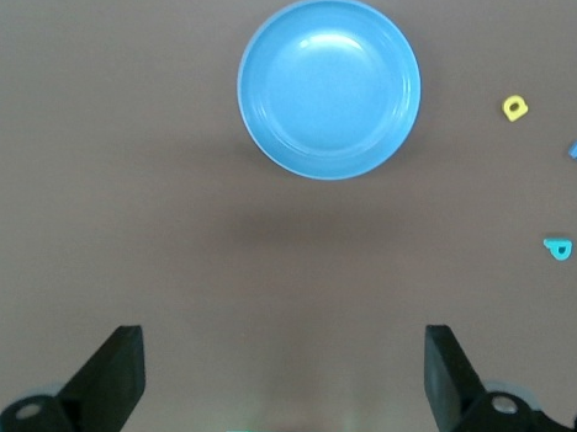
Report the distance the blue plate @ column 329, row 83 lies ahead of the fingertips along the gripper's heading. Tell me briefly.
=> 38.1 centimeters from the fingertips.
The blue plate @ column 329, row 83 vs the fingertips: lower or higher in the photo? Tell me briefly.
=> In the photo, the blue plate @ column 329, row 83 appears higher than the fingertips.
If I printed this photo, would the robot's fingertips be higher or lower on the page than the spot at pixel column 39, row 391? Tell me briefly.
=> The robot's fingertips are higher in the photo.
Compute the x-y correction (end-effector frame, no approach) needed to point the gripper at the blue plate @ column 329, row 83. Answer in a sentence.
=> Adjust 2.5 centimeters right and 11.0 centimeters up.
